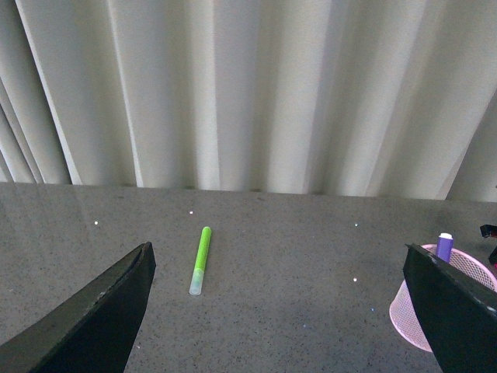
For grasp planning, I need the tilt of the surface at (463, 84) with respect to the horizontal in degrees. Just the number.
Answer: 88
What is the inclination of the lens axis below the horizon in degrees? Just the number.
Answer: 31
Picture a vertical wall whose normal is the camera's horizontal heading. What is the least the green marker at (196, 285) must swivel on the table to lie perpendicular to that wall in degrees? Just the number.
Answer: 0
